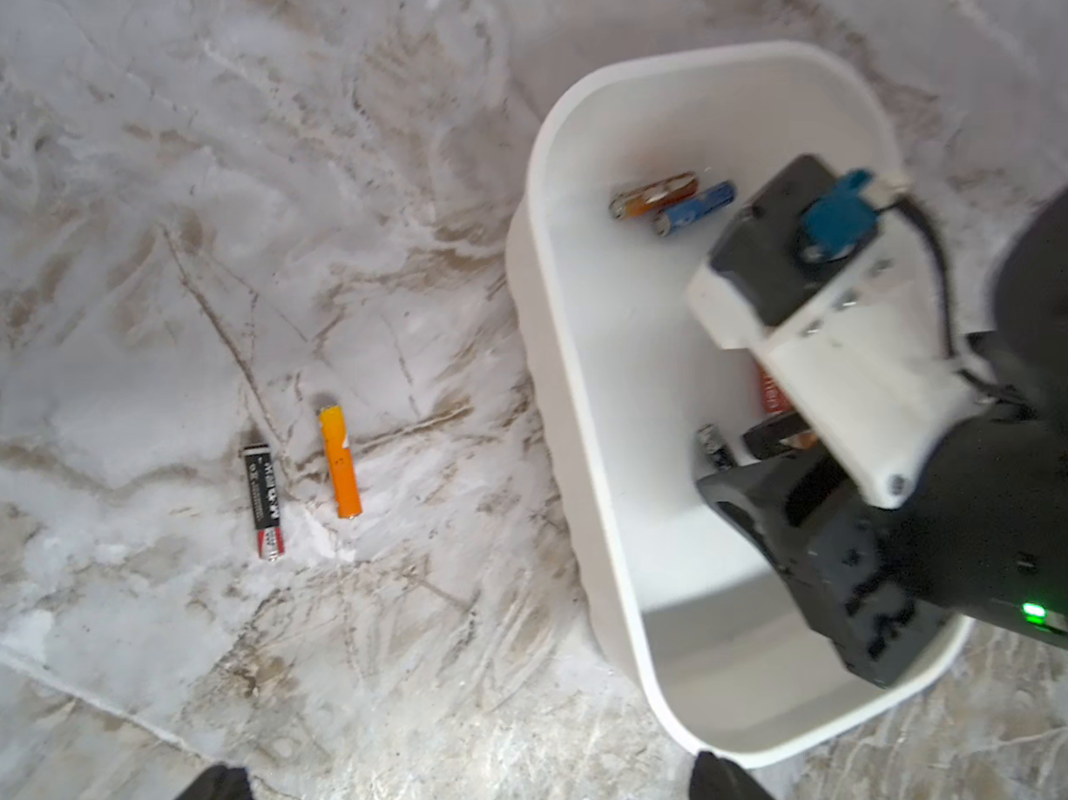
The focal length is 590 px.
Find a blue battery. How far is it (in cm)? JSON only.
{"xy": [694, 208], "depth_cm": 27.7}
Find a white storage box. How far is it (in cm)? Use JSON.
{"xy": [700, 625], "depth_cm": 28.5}
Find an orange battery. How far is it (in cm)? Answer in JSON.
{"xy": [334, 429], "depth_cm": 23.5}
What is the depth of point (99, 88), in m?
0.22
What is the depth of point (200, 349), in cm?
23.1
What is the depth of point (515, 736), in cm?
26.2
